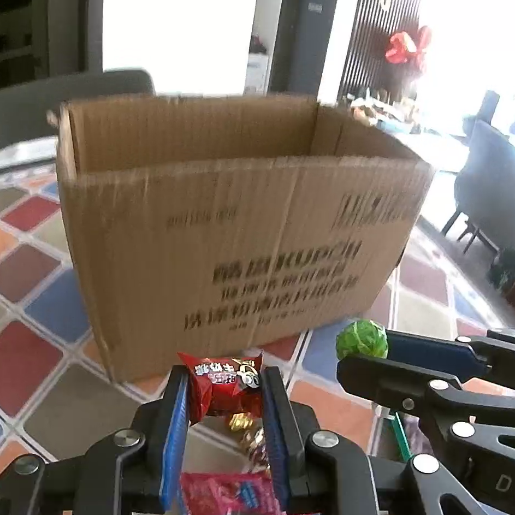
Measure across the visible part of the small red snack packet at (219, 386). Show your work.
Physical span ≈ 2.2 cm
Edge pixels: (219, 415), (220, 357)
Apparent span = √((220 − 219)² + (415 − 357)²) = 58 px
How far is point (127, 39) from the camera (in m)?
0.96
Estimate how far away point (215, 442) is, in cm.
20.1
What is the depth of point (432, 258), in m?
0.37
